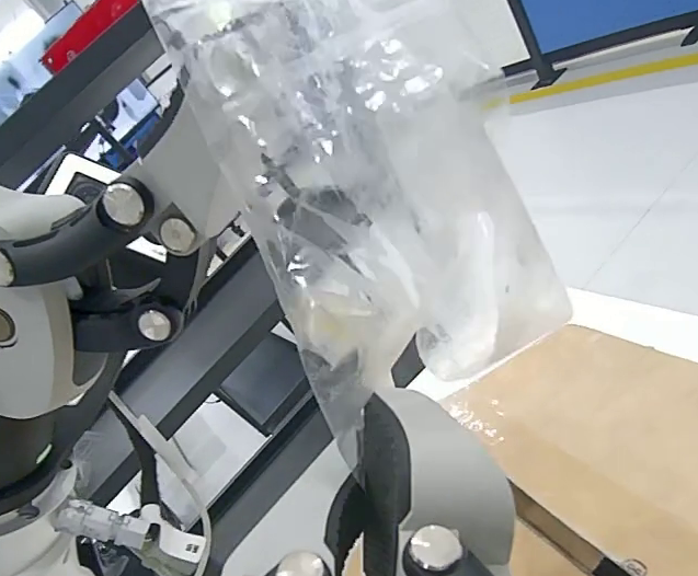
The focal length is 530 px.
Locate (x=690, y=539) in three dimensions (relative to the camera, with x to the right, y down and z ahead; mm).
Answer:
(140, 102, 191)

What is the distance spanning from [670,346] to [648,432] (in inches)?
10.96

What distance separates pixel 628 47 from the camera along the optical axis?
2487 mm

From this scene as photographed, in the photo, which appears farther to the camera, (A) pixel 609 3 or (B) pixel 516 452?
(A) pixel 609 3

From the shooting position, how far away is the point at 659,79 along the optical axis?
2146 millimetres

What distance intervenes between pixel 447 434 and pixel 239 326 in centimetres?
69.8

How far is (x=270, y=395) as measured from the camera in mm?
1861

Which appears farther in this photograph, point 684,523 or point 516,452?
point 516,452

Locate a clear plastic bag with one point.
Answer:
(354, 185)

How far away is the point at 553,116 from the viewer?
2.453m

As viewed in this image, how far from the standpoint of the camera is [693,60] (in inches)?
83.22

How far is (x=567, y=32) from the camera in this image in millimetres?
2501

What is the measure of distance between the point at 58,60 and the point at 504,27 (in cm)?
247.0

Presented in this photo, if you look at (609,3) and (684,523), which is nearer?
(684,523)

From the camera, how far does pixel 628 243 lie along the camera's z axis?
150.9 cm

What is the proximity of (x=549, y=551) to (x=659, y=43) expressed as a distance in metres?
2.753

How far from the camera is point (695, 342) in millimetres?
468

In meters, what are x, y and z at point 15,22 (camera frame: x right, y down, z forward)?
(-2.218, -1.733, 3.960)
